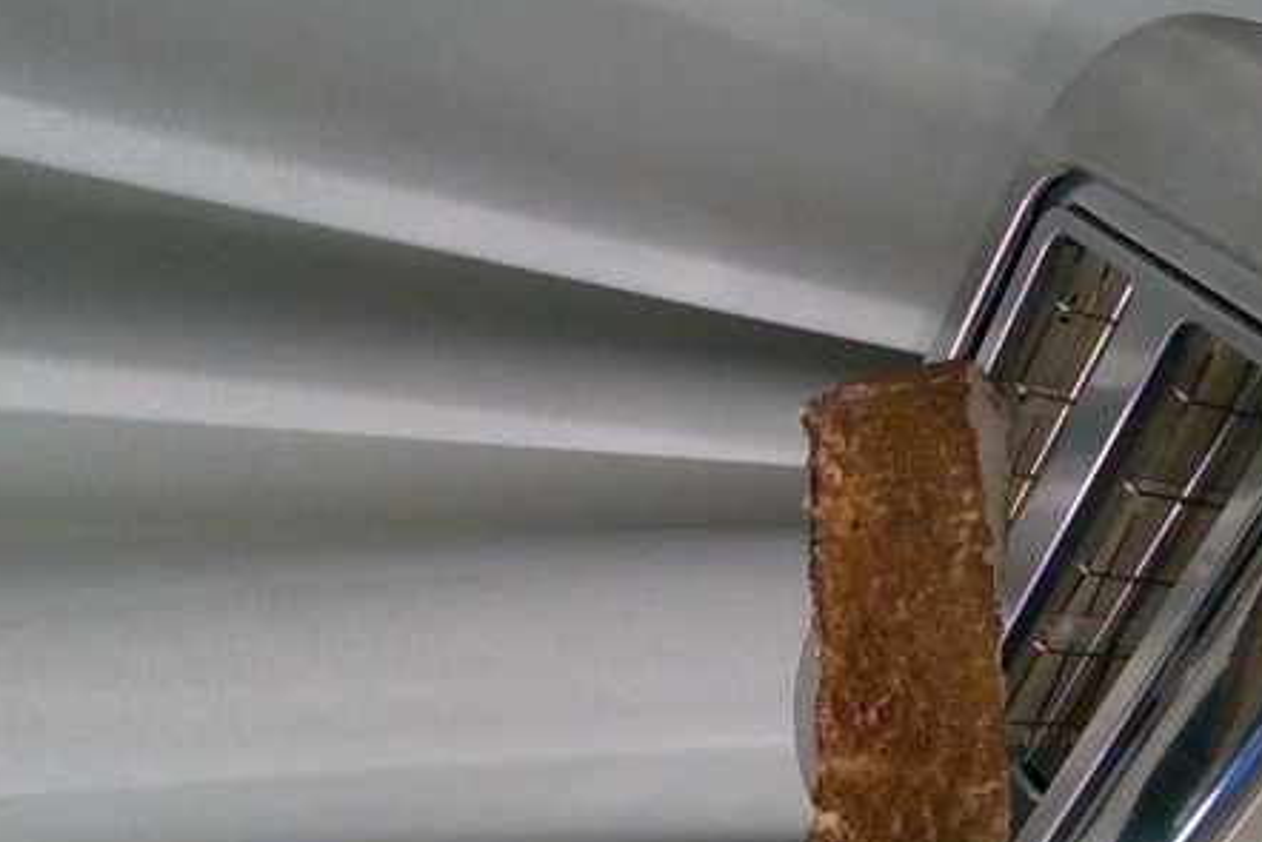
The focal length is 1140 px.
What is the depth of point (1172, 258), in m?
0.252
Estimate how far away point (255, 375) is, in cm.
32.7
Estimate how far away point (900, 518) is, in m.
0.086
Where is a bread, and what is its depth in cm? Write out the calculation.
Location: (909, 449)
Edges: (820, 672), (1000, 669)
Span in pixels = sqrt((1000 - 820)**2 + (672 - 669)**2) = 180 px
Physical span ~ 1.3 cm
Depth = focal length * physical span / span in pixels = 1140 * 1.3 / 180 = 8.2 cm
